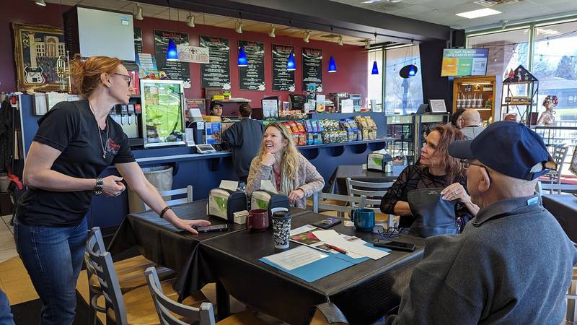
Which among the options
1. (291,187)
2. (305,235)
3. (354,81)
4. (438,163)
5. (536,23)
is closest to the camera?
(305,235)

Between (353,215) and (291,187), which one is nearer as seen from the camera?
(353,215)

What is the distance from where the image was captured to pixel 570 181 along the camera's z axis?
23.8 ft

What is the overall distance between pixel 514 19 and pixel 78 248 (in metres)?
9.05

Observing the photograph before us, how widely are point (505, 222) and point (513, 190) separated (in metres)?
0.10

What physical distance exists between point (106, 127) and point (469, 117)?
446 cm

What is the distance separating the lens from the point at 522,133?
106 cm

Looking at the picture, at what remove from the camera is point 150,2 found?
18.1 ft

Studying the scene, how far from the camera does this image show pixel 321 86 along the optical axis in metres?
11.0

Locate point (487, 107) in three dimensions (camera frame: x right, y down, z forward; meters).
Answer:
(4.24, -1.16, 8.55)

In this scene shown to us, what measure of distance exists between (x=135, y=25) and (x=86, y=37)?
3.61 metres

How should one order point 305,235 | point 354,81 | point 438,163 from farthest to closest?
1. point 354,81
2. point 438,163
3. point 305,235

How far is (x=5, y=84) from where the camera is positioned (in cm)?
665

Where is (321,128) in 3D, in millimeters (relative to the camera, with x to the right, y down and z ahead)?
(501, -512, 6137)

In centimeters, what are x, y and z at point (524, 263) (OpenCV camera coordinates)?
(57, 24, 96)

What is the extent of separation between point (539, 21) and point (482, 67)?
1.31m

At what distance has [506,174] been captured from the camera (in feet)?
3.45

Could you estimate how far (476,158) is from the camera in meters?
1.10

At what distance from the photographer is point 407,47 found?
11.3 m

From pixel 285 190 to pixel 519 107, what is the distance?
7292 mm

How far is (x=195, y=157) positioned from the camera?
499 centimetres

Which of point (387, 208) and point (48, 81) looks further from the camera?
point (48, 81)

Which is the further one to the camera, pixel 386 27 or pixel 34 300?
pixel 386 27
